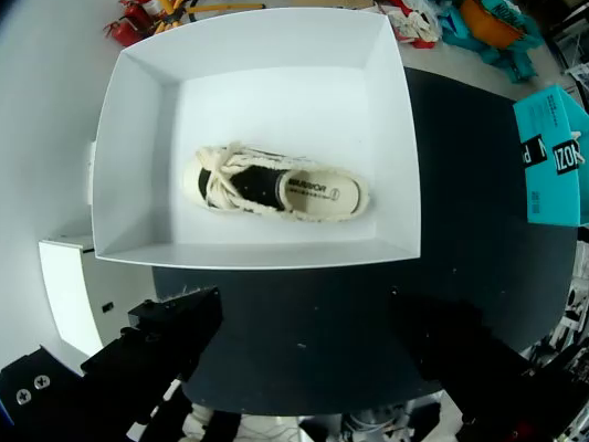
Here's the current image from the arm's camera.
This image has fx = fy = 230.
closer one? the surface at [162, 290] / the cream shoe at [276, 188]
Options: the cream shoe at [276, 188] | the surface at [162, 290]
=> the cream shoe at [276, 188]
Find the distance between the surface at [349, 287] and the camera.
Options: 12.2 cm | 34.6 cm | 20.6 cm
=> 34.6 cm
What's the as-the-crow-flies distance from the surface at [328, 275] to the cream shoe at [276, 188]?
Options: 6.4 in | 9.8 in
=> 6.4 in
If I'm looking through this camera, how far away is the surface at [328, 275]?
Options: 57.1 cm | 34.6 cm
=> 34.6 cm
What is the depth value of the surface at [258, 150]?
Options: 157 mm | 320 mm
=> 320 mm
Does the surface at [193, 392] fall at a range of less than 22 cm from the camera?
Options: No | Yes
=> No
